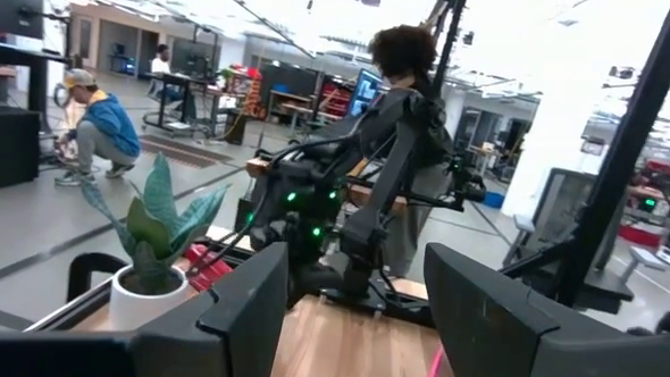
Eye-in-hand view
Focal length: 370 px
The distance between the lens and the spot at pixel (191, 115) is 217.2 in.
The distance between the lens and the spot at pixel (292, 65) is 207.2 in.
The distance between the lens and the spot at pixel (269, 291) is 3.1 in.
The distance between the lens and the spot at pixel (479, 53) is 189.9 in.
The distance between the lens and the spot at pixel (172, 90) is 216.0 in.
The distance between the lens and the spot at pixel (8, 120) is 107.5 in.
